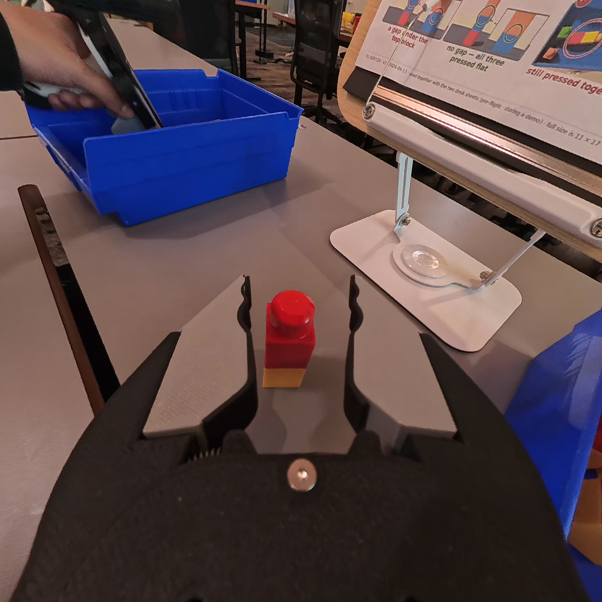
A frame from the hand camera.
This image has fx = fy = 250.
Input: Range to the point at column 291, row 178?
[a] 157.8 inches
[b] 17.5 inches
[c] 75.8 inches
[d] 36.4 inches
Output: b
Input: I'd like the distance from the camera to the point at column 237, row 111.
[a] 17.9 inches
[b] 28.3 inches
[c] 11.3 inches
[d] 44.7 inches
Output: a
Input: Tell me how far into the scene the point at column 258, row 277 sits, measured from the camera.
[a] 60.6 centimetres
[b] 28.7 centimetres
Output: b
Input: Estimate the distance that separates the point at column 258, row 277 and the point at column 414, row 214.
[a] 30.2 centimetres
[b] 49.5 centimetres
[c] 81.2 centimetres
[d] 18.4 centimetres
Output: a
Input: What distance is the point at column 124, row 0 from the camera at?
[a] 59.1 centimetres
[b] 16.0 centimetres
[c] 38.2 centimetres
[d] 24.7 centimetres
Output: d
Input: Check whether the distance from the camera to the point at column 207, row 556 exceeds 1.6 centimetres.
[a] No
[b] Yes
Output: b
